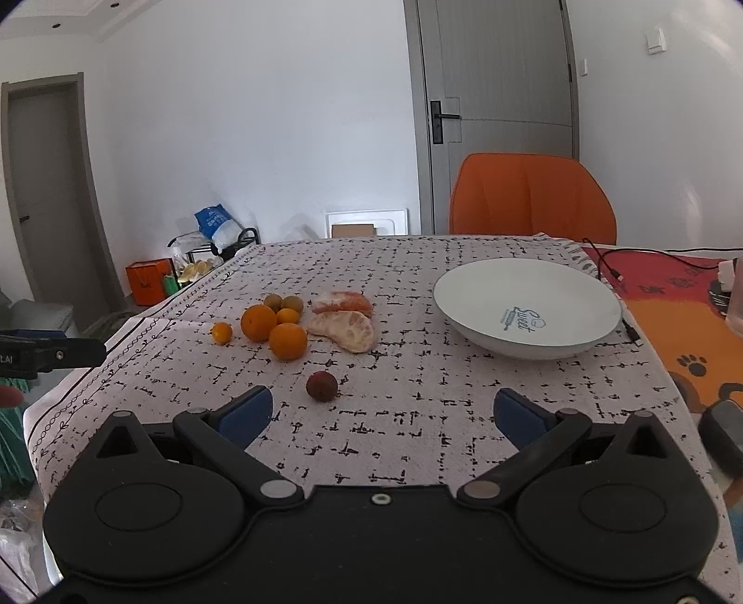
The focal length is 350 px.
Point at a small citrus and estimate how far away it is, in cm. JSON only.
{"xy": [259, 319], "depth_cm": 36.1}
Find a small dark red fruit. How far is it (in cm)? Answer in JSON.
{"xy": [321, 384], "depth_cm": 27.4}
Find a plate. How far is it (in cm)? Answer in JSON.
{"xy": [517, 307], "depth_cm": 38.4}
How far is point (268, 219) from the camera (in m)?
2.013
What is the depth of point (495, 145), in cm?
160.3
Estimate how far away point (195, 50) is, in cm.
152.5
